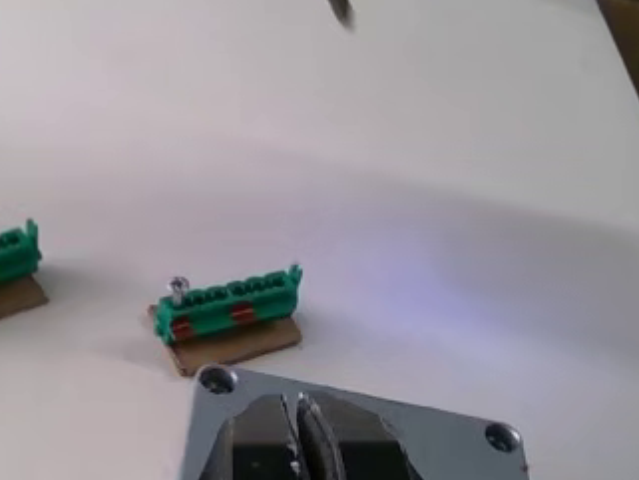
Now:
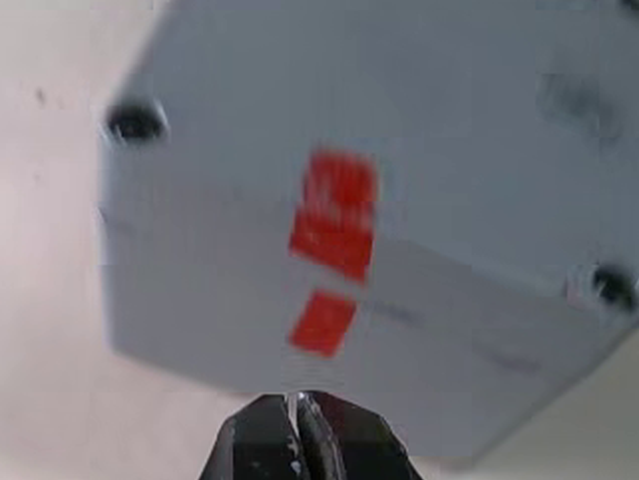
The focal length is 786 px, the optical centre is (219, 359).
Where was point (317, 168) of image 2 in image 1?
out of view
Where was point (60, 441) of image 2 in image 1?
out of view
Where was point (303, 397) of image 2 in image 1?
on the gripper
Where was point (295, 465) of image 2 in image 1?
on the gripper
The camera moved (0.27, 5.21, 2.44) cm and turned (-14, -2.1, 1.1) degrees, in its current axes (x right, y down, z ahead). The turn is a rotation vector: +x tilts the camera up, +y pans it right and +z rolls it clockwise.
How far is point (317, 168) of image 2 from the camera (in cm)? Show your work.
In image 1: out of view, so can't triangulate
Depth ≈ 10.9 cm
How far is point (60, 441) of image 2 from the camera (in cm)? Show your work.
In image 1: out of view, so can't triangulate
Depth ≈ 14.4 cm
